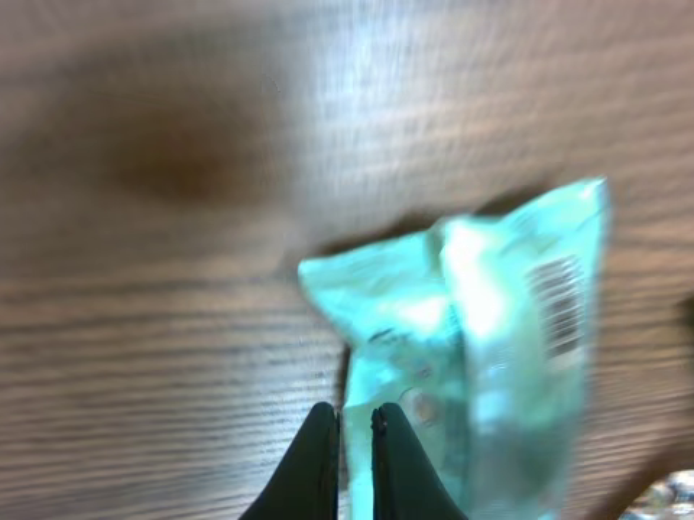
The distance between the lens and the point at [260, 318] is 0.144 meters.
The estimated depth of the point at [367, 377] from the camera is 0.142 meters.
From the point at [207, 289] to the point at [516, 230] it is 0.090 meters.
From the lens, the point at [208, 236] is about 0.134 meters away.
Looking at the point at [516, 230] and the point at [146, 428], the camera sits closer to the point at [516, 230].
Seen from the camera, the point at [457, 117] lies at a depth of 0.137 meters.
